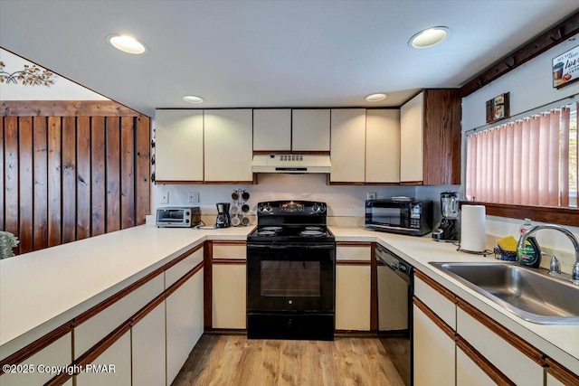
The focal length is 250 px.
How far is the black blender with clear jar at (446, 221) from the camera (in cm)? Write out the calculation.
Edges: (447, 191), (444, 241)
Actual span: about 38.2 cm
Span in the image = sqrt((447 - 444)^2 + (241 - 191)^2) = 50 px
Depth = focal length * actual span / span in the image = 250 * 38.2 / 50 = 191.0 cm
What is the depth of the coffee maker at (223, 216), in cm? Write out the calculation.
Edges: (222, 202), (222, 228)
Actual span: about 26.5 cm
Span in the image = 228 - 202 = 26 px
Depth = focal length * actual span / span in the image = 250 * 26.5 / 26 = 254.8 cm
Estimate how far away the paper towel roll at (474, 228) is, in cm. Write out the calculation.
Edges: (474, 204), (472, 252)
Actual span: about 29.6 cm
Span in the image = sqrt((474 - 472)^2 + (252 - 204)^2) = 48 px
Depth = focal length * actual span / span in the image = 250 * 29.6 / 48 = 154.2 cm
